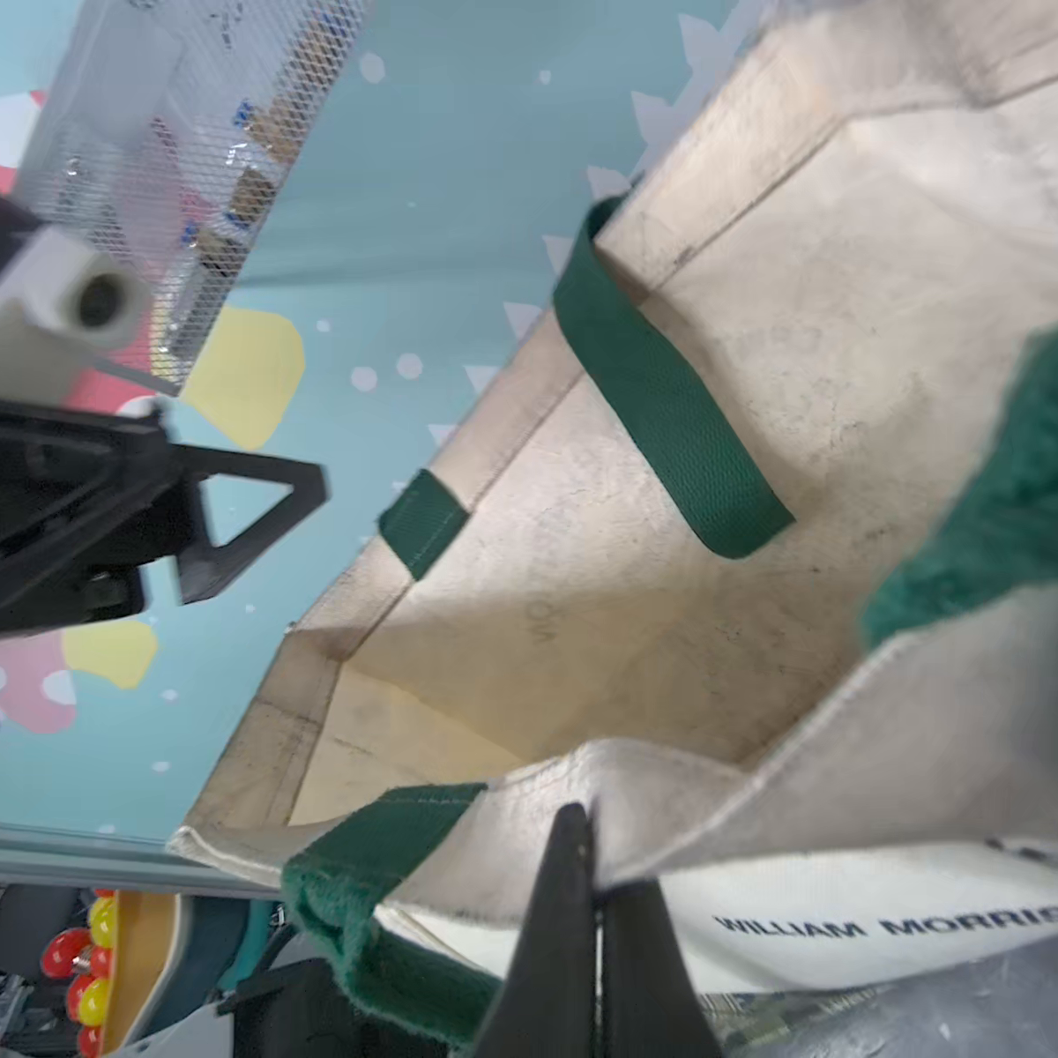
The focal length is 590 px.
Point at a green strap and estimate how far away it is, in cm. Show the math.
Pixel: (654, 391)
Edges: (577, 239), (747, 554)
Apparent size = √((747 − 577)² + (554 − 239)²) = 358 px
True size ≈ 11.2 cm
Depth = focal length × true size ÷ apparent size = 590 × 11.2 ÷ 358 = 18.5 cm
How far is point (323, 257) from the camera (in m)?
0.454
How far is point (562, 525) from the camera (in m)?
0.224
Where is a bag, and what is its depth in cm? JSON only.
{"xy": [930, 174], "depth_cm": 11.7}
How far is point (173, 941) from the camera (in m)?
0.640
